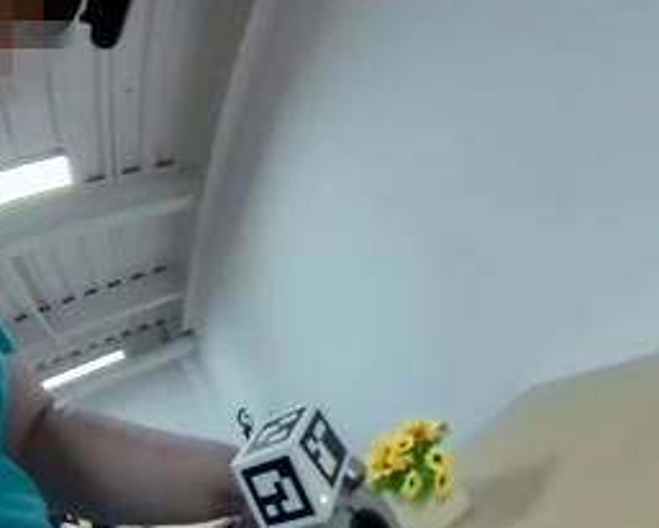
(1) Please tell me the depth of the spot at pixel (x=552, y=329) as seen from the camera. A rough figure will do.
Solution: Approximately 0.9 m.
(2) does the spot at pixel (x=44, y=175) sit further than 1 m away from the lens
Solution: Yes.
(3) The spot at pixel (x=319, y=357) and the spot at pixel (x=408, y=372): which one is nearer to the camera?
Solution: The spot at pixel (x=408, y=372).
